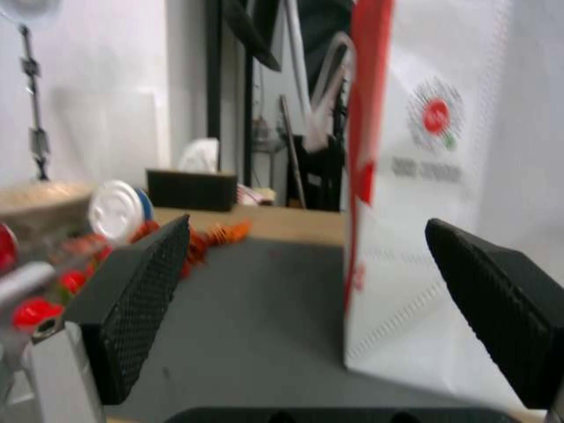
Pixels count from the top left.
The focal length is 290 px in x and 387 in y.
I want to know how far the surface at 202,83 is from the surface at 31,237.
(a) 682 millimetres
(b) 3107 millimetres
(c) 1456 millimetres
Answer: a
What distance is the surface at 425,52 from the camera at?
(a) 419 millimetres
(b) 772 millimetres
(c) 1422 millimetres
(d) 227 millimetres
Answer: d
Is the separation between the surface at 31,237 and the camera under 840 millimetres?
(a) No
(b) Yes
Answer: b
